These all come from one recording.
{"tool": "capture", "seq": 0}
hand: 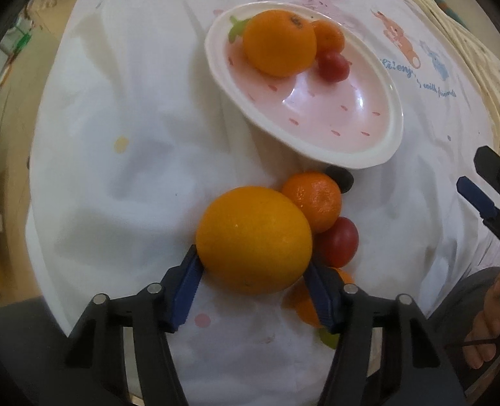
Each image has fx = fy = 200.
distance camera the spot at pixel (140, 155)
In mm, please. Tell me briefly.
108 millimeters, roughly.
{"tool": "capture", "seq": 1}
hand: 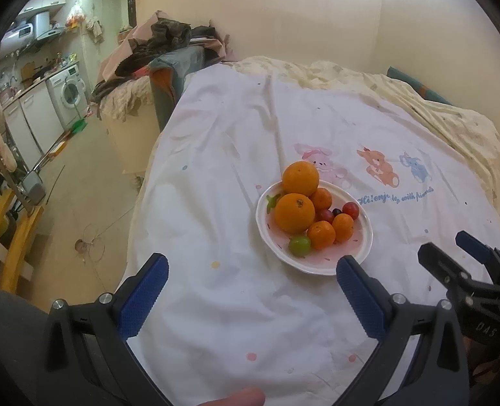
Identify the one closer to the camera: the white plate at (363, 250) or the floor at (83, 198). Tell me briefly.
The white plate, by the look of it.
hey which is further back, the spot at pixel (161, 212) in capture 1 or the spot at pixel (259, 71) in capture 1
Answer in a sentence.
The spot at pixel (259, 71) in capture 1 is further.
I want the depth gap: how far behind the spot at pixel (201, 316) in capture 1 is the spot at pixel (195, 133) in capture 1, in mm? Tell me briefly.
Something like 217 millimeters.
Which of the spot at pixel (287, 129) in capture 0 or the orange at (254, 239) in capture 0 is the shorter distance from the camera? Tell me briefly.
The orange at (254, 239) in capture 0, it seems.
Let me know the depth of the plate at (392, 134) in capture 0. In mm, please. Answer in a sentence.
Its depth is about 142 millimeters.
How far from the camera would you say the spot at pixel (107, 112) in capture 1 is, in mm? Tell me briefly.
Roughly 562 millimeters from the viewpoint.
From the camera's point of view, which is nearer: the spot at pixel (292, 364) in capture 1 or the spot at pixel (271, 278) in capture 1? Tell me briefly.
Should be the spot at pixel (292, 364) in capture 1.
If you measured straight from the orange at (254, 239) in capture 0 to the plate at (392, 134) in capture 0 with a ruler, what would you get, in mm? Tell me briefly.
Looks like 163 millimeters.
